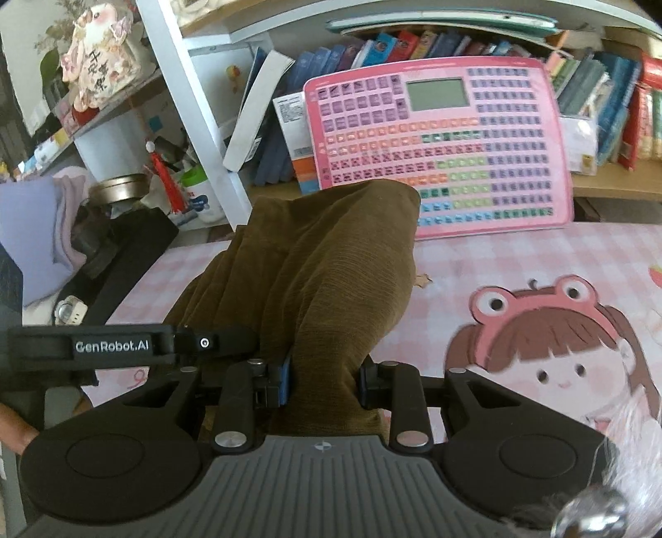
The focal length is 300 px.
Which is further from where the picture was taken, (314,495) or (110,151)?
(110,151)

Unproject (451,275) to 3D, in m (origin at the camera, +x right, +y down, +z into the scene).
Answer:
(0.133, 0.000, 0.294)

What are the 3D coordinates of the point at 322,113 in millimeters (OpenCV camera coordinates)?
(2, -195, 335)

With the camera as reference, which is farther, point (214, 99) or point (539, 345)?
point (214, 99)

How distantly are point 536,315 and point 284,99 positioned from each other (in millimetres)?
367

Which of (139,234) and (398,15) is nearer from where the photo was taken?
(398,15)

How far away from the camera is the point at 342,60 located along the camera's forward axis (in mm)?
341

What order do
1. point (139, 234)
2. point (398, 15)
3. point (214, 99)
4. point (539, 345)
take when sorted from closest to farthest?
1. point (539, 345)
2. point (398, 15)
3. point (214, 99)
4. point (139, 234)

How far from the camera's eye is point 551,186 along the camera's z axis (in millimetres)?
282

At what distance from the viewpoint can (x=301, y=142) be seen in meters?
0.37

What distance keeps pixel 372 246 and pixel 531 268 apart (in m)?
0.23

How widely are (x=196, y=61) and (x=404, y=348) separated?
1.515 feet

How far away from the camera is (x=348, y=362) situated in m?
0.11

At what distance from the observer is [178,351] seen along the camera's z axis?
123 mm

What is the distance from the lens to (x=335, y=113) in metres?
0.33

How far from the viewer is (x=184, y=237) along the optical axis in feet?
1.86

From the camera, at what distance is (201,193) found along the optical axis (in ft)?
1.68

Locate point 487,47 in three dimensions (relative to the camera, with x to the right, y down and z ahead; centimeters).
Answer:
(20.8, -28.3, 26.3)

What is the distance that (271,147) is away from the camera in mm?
441

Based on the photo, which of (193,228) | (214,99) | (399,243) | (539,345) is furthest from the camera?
(193,228)

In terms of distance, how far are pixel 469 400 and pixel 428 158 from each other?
31.2 centimetres

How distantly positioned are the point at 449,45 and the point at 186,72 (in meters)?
0.34

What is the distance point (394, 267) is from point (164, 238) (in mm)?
527
